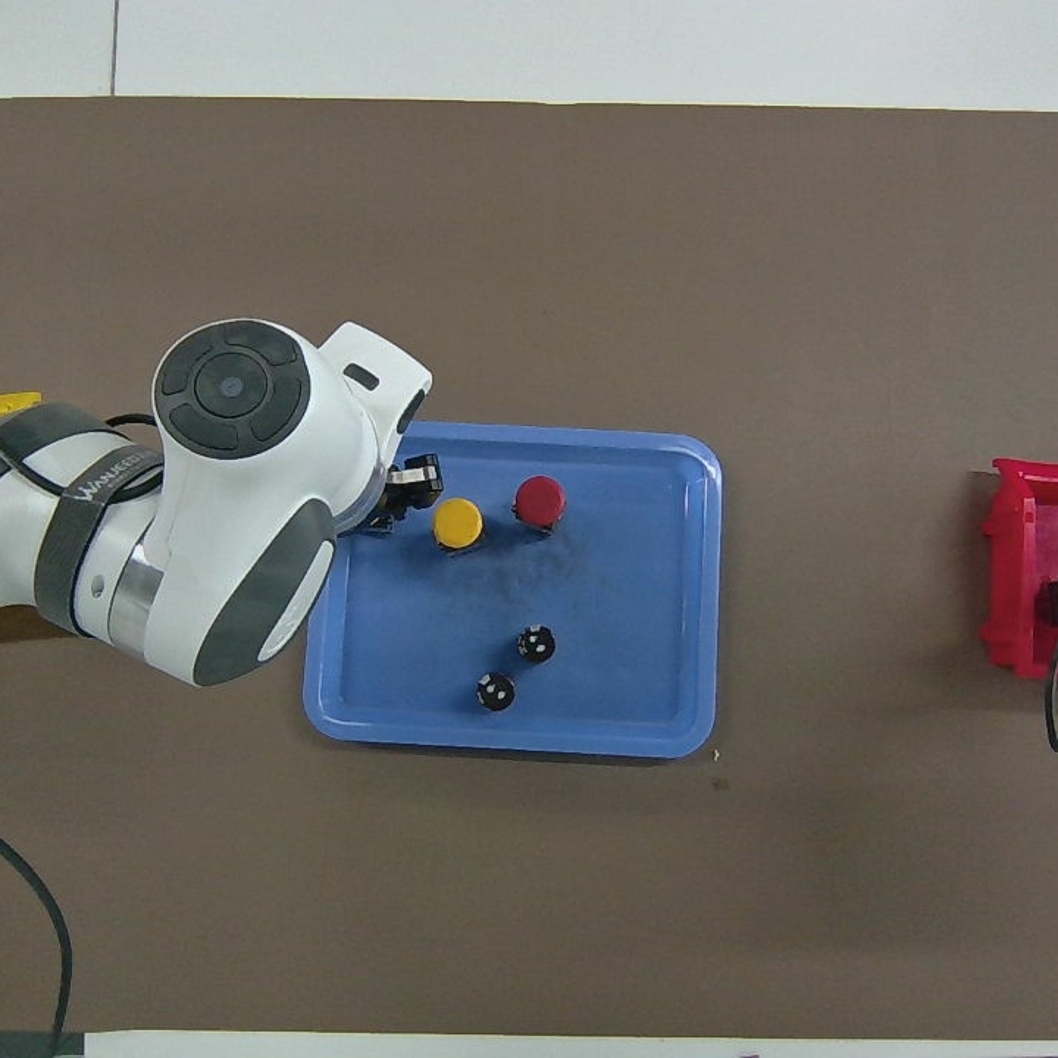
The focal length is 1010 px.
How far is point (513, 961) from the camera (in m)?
0.816
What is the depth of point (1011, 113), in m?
0.895
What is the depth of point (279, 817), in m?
0.835
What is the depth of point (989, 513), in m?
0.835
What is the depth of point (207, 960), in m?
0.815
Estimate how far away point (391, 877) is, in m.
0.820
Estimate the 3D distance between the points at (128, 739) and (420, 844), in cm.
25.9
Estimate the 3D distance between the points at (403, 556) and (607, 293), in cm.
29.0
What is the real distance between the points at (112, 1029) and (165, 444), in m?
0.594
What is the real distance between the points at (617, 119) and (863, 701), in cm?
54.7
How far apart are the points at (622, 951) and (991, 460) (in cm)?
50.8
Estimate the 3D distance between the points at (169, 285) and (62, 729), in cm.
38.9
